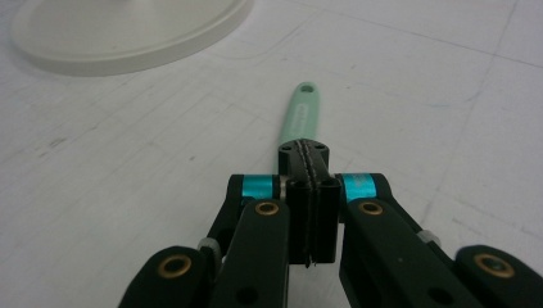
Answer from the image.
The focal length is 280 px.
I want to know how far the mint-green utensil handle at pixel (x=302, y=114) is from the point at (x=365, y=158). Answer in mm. 42 millimetres.
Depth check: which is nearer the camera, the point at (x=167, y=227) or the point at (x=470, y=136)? The point at (x=167, y=227).
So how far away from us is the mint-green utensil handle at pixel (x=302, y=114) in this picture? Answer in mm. 158 millimetres.
